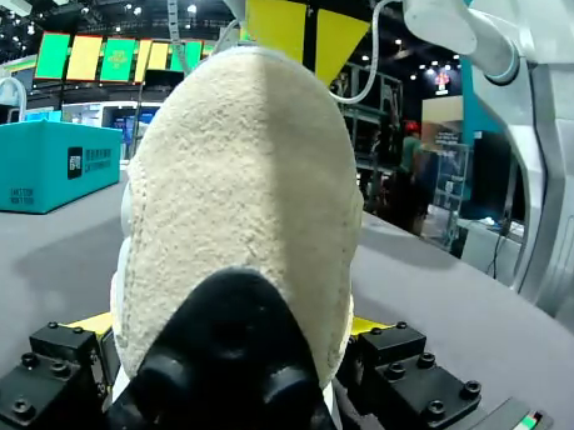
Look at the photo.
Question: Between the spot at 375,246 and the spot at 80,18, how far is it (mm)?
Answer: roughly 7159 mm

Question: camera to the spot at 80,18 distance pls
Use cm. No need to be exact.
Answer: roughly 333 cm

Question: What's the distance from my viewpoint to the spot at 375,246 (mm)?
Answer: roughly 357 mm

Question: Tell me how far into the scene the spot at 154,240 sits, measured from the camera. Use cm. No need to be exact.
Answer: roughly 6 cm

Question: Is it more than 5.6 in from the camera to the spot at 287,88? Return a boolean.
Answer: false

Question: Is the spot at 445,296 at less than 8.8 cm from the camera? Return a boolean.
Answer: false

